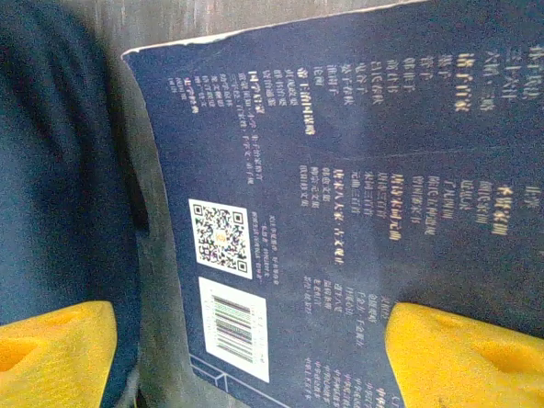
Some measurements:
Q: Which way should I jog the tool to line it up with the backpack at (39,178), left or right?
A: Left.
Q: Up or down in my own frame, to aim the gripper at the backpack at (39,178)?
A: Up.
